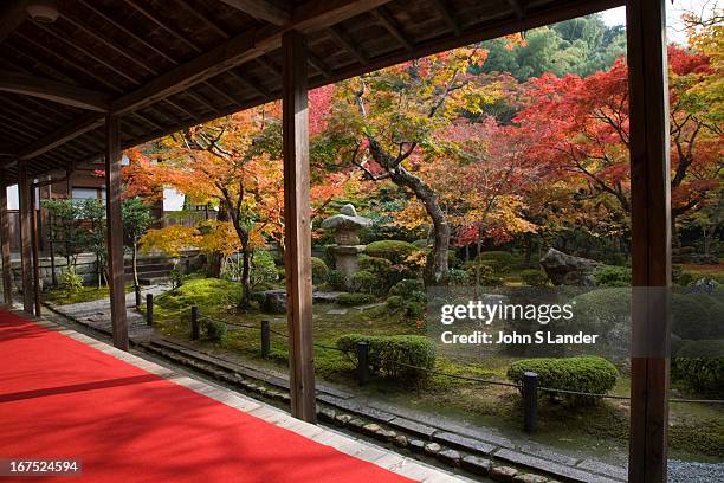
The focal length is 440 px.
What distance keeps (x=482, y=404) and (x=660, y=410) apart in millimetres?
3140

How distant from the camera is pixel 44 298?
41.3 feet

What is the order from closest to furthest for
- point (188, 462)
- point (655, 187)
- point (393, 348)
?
1. point (655, 187)
2. point (188, 462)
3. point (393, 348)

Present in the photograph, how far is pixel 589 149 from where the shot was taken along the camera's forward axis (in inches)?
339

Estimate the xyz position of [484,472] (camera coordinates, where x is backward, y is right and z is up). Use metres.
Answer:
(-3.85, 1.07, -2.01)

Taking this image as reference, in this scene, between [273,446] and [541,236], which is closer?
[273,446]

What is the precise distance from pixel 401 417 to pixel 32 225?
8.02 m

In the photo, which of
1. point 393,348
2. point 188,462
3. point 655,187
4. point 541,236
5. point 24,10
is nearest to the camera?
point 655,187

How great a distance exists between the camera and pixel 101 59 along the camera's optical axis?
15.5 ft

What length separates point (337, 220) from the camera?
40.1ft

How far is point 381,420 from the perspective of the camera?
15.8ft

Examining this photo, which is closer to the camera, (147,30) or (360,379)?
(147,30)

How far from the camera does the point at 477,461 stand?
3941mm

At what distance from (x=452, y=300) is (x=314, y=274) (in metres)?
4.89

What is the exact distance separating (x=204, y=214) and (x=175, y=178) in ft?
25.5

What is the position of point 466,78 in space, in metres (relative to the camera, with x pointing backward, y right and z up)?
(-9.20, 2.18, 3.39)

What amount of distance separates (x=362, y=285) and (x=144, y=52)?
820 centimetres

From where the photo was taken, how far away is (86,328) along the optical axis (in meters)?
9.35

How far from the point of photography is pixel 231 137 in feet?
30.1

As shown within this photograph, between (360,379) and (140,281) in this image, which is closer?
(360,379)

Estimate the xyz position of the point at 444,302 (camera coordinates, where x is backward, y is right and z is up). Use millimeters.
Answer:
(-9242, 1719, -1274)

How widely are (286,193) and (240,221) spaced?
23.6 ft

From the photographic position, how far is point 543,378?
484 cm
